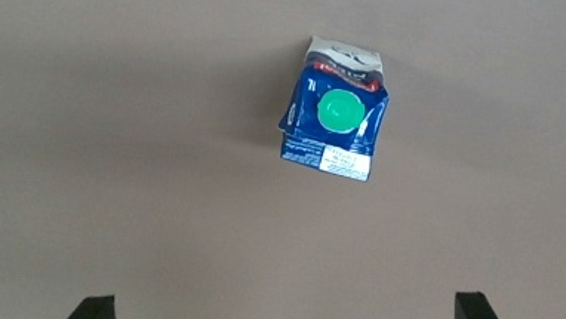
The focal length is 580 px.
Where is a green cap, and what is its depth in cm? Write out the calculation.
Position in the image: (341, 113)
Edge pixels: (317, 111), (365, 111)
Size in the image = 365 − 317 = 48 px
Actual size ≈ 3.6 cm
Depth = focal length × actual size ÷ size in the image = 580 × 3.6 ÷ 48 = 43.5 cm
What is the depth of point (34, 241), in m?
0.67
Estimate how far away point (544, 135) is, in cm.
64.7
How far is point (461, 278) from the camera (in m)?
0.68
